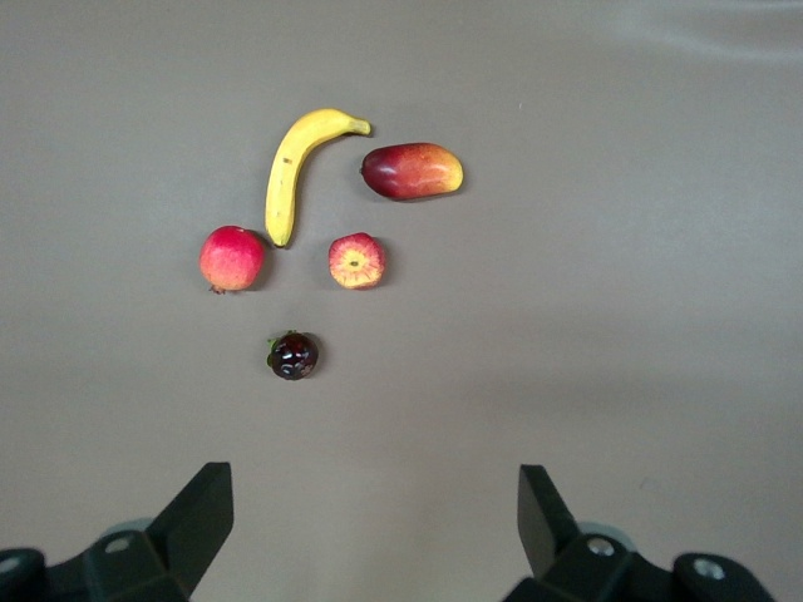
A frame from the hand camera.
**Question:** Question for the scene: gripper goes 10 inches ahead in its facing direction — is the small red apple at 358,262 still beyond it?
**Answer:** yes

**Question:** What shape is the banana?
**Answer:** The banana is long and curved.

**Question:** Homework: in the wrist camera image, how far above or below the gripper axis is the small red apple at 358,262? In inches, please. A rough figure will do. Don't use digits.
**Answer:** up three inches

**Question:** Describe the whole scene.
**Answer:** Several pieces of fruit or fruit models lie on a plain grey surface, including a yellow banana, a red and yellow mango, and some round red and dark purple items. Two black gripper fingers reach in from the bottom corners. The rest of the surface is empty.

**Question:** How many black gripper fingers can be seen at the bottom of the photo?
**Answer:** There are two black gripper fingers.

